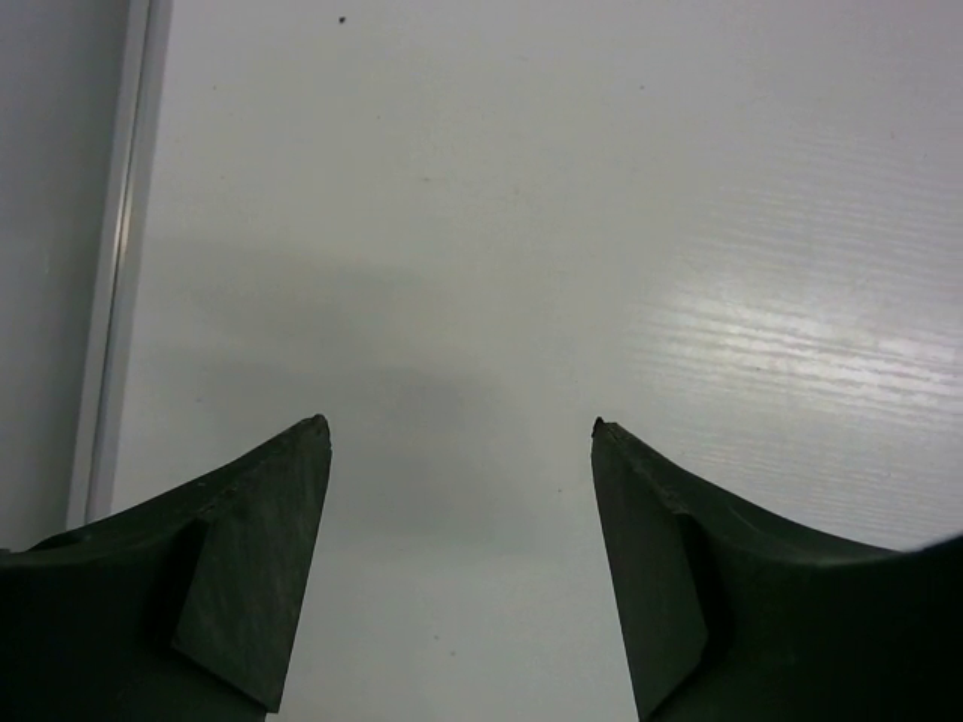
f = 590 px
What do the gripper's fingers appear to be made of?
They appear to be made of a dark plastic or rubber-like material.
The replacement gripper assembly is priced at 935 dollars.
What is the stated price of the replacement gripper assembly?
935 dollars
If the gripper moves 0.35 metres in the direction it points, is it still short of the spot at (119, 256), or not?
nope
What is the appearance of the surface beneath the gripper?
It is a plain, pale grey or off-white surface with a slight sheen and a few small dark specks.
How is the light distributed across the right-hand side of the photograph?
A bright, glossy reflection appears on the right-hand side, while the area around it is dimmer.
